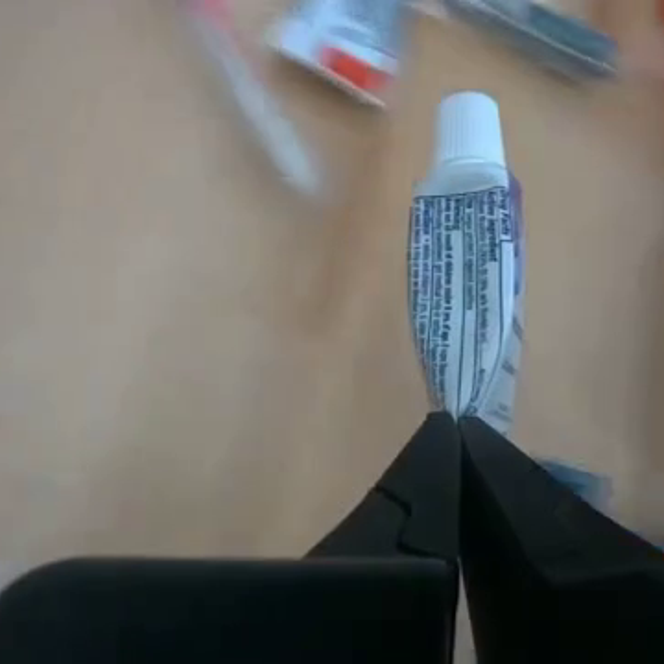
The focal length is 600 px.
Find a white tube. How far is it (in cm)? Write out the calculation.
Position in the image: (465, 277)
Edge pixels: (408, 263), (524, 263)
Apparent span = 524 - 408 = 116 px
True span ≈ 2.3 cm
Distance from the camera = focal length × true span / apparent span = 600 × 2.3 / 116 = 11.9 cm
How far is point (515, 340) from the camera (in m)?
0.119
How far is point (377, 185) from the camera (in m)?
0.187
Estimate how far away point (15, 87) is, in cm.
15.3
